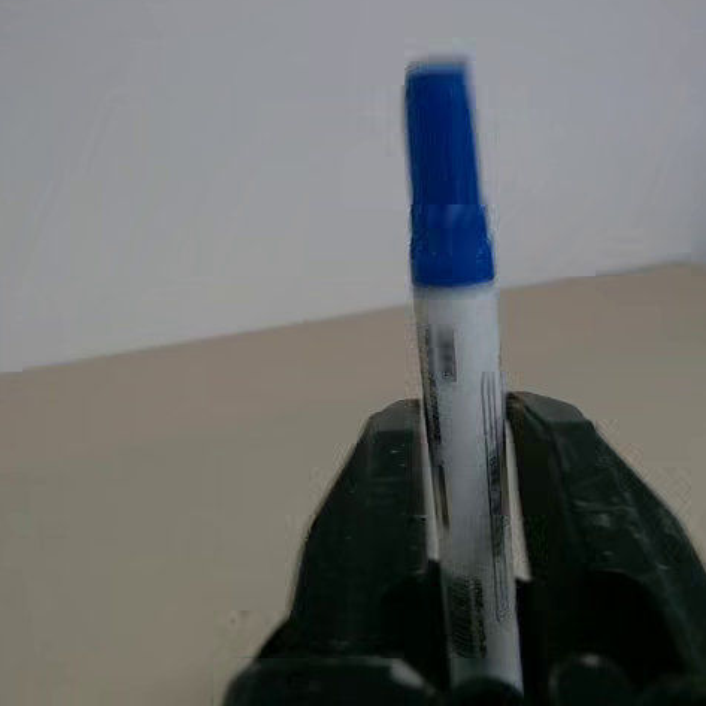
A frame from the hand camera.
Input: Compute the real length of the blue cap. Tell me briefly.
Output: It measures roughly 3.0 centimetres.
Input: Distance of the blue cap from the lens? Tell me briefly.
Output: The camera is 8.4 centimetres from the blue cap.
